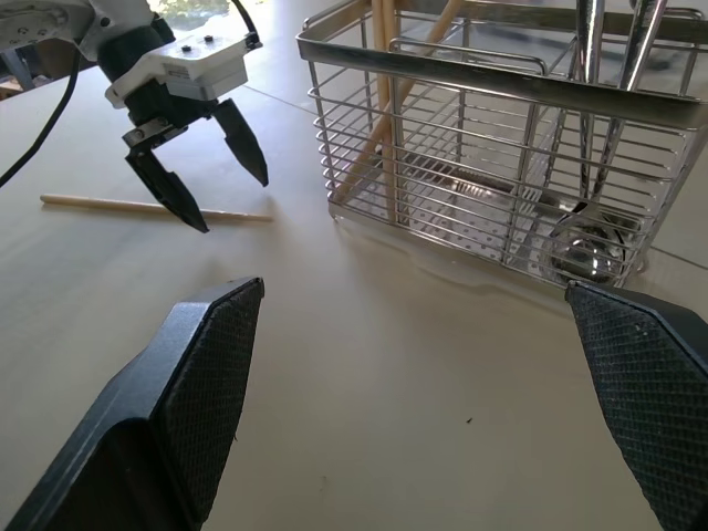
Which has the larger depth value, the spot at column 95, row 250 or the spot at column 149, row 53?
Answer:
spot at column 95, row 250
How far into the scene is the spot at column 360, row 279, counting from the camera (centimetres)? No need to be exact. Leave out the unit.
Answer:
31
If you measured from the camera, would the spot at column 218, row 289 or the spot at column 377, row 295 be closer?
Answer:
spot at column 218, row 289
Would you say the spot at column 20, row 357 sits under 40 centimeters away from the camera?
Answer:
yes
